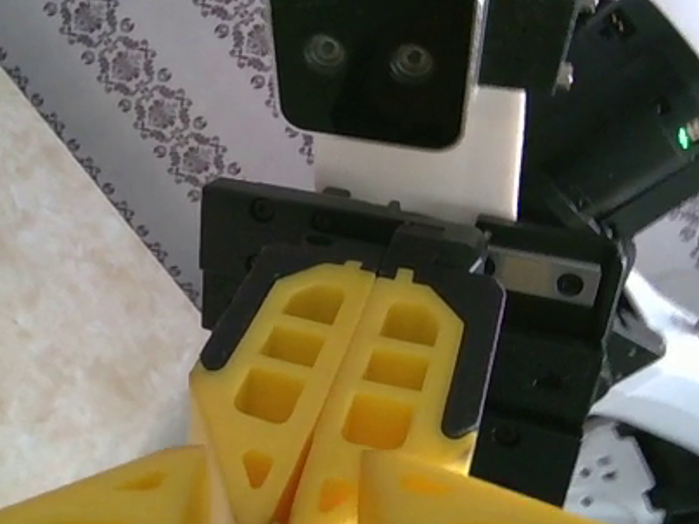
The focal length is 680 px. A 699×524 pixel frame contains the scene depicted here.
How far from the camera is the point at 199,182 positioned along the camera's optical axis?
0.716m

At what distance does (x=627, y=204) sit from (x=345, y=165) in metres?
0.111

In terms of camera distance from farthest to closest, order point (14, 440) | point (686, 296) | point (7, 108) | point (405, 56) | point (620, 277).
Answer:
point (686, 296) → point (7, 108) → point (14, 440) → point (620, 277) → point (405, 56)

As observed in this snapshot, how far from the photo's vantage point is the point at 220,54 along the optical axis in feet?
2.148

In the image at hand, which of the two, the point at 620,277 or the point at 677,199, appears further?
the point at 677,199

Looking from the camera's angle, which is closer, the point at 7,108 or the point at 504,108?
the point at 504,108

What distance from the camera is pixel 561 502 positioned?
0.576 ft

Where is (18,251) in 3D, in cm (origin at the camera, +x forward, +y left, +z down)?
(52.0, 26.5, -0.8)

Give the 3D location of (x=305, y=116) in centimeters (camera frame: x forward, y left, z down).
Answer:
(15.5, 1.0, -3.3)

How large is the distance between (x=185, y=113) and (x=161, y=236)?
146 mm

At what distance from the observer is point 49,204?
1.902 feet

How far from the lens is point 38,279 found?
52.6cm

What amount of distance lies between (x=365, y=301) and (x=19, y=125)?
22.12 inches

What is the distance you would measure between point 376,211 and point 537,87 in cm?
4.6

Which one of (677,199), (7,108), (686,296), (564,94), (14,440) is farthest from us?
(686,296)

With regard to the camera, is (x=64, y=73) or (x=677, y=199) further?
(x=64, y=73)

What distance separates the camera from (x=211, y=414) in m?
0.118

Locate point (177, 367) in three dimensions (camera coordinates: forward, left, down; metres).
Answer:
(0.631, 0.162, 0.099)

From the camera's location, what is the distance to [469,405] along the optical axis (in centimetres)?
12.2

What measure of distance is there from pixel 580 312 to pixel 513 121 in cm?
5.0

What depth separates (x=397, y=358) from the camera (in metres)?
0.130

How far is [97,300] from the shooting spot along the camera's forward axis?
1.892 feet

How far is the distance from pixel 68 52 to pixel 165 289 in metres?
0.263
